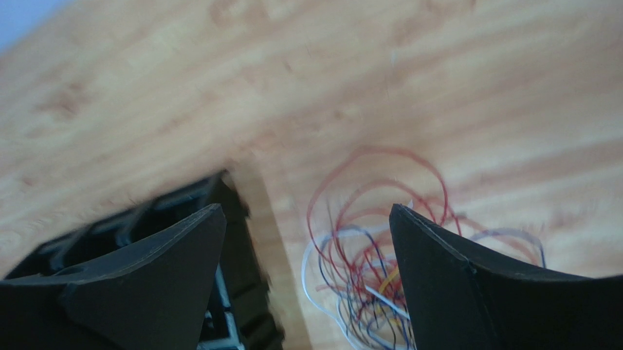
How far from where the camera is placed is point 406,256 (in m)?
0.12

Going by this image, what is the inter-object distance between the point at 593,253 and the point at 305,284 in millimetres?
275

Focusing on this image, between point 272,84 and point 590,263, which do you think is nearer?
point 590,263

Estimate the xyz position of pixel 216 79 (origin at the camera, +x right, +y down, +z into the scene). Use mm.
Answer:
(-117, -121, 402)

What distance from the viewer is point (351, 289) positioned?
1.135 feet

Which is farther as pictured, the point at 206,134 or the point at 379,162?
the point at 206,134

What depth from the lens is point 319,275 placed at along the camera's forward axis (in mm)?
358

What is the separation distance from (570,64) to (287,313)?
38.0 centimetres

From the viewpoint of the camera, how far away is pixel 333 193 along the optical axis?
0.35 meters

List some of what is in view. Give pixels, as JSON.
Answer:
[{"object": "cables", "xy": [363, 271]}]

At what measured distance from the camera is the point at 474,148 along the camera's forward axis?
302 millimetres

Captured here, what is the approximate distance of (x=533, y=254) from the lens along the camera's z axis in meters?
0.29

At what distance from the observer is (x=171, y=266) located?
9.3cm

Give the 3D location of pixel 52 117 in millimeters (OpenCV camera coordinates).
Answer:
(-421, -93, 513)

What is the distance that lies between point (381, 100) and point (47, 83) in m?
0.55

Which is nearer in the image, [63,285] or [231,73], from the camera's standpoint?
[63,285]

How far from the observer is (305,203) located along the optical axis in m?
0.36

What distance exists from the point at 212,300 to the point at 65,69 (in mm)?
460
